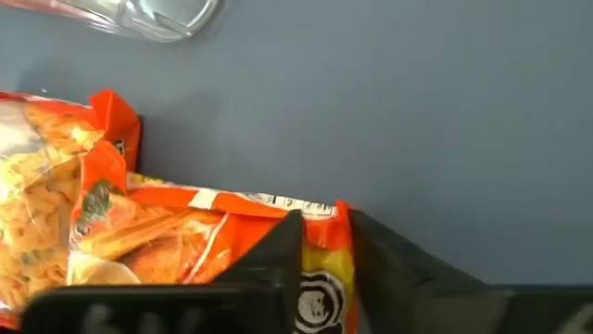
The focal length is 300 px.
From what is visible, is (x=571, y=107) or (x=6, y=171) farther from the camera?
(x=6, y=171)

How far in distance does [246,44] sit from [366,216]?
0.08 m

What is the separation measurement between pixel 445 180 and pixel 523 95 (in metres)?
0.04

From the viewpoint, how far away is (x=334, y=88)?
11.2 centimetres

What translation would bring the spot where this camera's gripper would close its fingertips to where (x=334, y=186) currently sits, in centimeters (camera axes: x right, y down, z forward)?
(0.4, -1.2, 0.8)

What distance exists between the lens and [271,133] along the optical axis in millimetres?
122

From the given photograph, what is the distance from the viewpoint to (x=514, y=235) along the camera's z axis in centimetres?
10.2

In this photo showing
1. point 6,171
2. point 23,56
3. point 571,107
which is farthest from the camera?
point 23,56

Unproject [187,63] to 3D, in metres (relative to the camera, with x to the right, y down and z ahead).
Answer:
(-0.048, -0.046, 0.129)

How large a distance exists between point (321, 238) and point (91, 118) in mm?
106

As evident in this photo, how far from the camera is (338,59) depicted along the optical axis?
0.363 ft

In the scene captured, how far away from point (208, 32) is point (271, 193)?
0.07 meters

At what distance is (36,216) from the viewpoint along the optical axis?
119 millimetres

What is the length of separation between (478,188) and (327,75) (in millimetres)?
67

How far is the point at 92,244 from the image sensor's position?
109mm

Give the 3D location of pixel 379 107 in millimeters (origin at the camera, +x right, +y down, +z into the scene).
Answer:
(29, -23, 109)

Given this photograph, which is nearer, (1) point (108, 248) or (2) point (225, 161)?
(1) point (108, 248)

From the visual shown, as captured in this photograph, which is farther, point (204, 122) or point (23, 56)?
point (23, 56)

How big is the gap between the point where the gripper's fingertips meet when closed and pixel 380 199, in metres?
0.02

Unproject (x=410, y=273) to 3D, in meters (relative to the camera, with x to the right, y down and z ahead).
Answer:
(0.023, 0.021, 0.062)

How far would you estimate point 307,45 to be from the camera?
0.11 metres

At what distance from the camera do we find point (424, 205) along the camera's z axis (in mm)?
109

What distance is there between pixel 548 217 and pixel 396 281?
2.78 inches

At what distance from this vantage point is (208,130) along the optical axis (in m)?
0.13

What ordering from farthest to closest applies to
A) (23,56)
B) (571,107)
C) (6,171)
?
(23,56)
(6,171)
(571,107)

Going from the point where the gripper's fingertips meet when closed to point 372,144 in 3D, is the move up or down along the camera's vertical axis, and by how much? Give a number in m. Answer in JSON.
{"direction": "up", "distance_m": 0.029}

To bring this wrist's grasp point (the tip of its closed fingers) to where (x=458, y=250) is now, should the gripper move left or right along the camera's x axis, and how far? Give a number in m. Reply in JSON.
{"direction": "right", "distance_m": 0.047}
